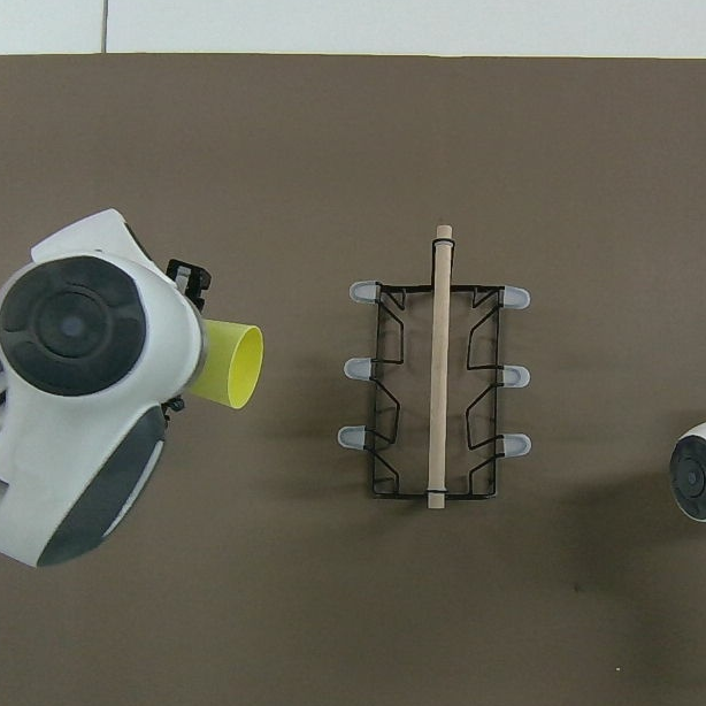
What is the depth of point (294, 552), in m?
0.839
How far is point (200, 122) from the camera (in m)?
0.889
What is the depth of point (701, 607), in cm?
83.3
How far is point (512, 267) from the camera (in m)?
0.877
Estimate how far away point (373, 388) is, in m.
0.851
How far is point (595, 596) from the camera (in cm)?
83.7
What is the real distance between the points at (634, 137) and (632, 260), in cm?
14.1
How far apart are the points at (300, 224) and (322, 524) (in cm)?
33.3
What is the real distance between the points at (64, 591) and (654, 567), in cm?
62.4
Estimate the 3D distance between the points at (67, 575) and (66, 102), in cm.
52.4
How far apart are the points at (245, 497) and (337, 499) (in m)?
0.099
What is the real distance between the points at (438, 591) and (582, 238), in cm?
41.8
